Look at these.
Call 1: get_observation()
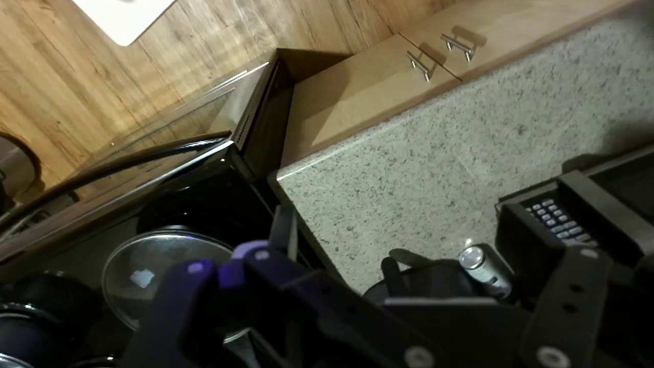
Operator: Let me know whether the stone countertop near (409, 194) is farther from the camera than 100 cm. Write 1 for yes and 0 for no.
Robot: 0
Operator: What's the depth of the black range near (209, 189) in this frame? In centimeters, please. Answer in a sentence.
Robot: The range from the camera to the black range near (209, 189) is 63.6 cm.
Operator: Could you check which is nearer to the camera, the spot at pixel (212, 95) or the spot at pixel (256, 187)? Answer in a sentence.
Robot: Of the spot at pixel (212, 95) and the spot at pixel (256, 187), nearest the camera position is the spot at pixel (256, 187).
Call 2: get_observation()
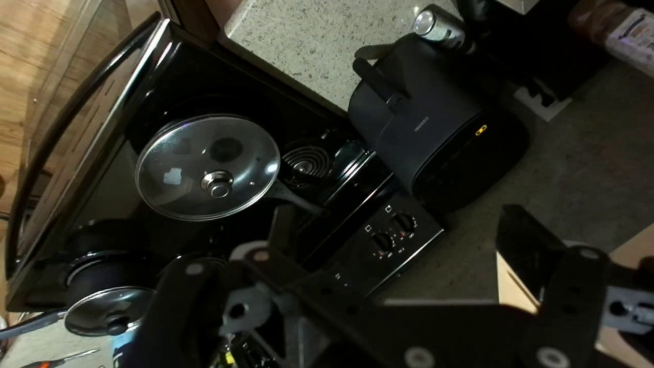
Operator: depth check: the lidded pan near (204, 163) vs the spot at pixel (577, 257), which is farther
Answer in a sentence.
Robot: In terms of distance to the camera, between the lidded pan near (204, 163) and the spot at pixel (577, 257) the larger belongs to the lidded pan near (204, 163).
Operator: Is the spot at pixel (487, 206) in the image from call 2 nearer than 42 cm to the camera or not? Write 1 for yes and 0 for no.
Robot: 0
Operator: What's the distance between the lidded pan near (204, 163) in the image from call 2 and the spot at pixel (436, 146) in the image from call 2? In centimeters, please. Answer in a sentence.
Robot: The distance separating the lidded pan near (204, 163) in the image from call 2 and the spot at pixel (436, 146) in the image from call 2 is roughly 45.3 cm.
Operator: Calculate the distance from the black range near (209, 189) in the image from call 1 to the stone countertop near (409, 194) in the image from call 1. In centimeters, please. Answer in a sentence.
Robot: The stone countertop near (409, 194) in the image from call 1 lies at a distance from the black range near (209, 189) in the image from call 1 of about 36.0 cm.
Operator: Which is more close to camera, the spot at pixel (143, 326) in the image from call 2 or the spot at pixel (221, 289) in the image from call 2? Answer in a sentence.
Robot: Of the spot at pixel (143, 326) in the image from call 2 and the spot at pixel (221, 289) in the image from call 2, the camera is closer to the spot at pixel (143, 326) in the image from call 2.
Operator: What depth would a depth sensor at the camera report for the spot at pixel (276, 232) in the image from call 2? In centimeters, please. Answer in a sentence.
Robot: The camera's distance to the spot at pixel (276, 232) in the image from call 2 comes out to 13.2 cm.
